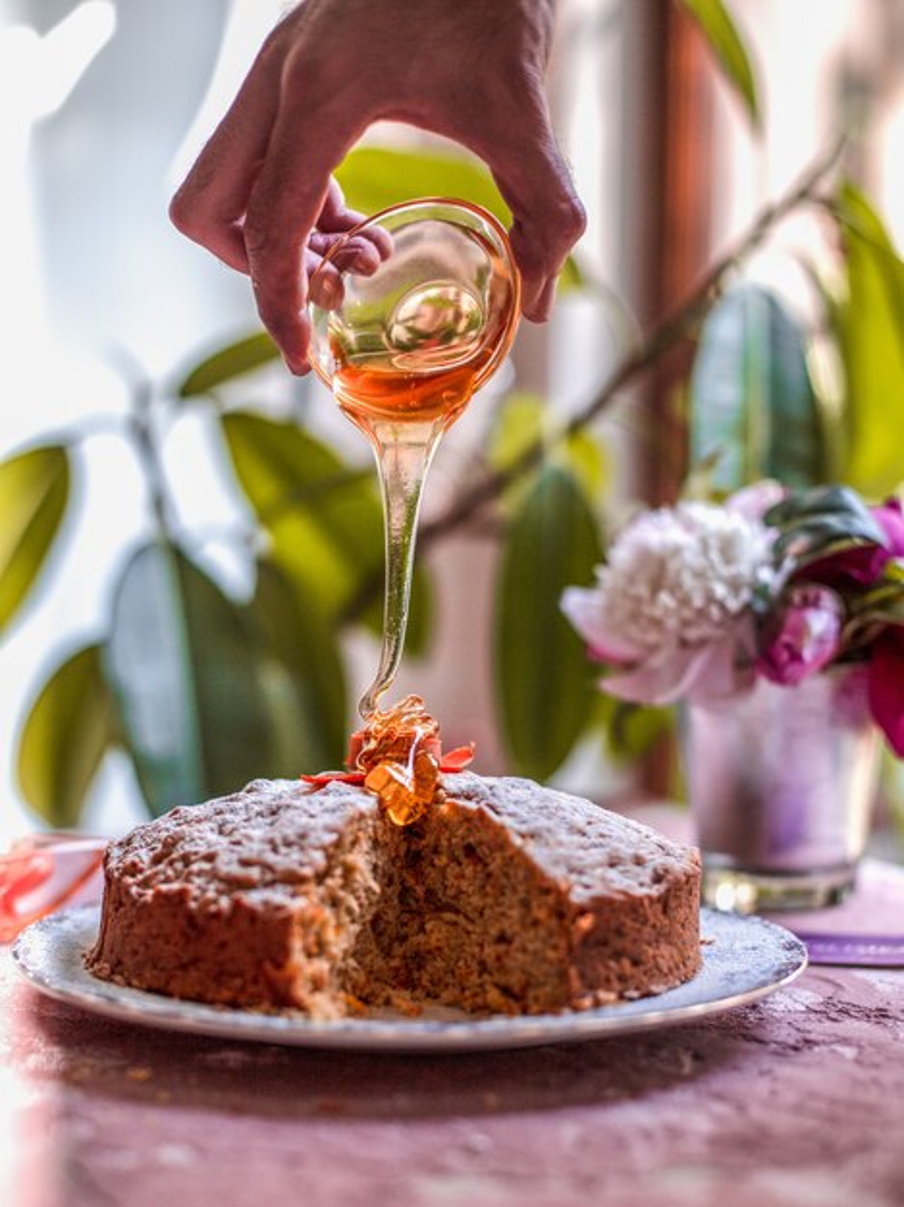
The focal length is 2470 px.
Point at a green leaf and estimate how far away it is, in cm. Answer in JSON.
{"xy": [542, 627], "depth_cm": 132.9}
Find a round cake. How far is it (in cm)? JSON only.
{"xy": [399, 901], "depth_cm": 82.4}
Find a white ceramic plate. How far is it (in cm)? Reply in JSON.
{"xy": [708, 993], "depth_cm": 76.6}
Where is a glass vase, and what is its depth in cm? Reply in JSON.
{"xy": [783, 791], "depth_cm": 100.7}
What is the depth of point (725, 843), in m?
1.013
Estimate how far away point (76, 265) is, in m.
1.571
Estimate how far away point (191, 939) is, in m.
0.763
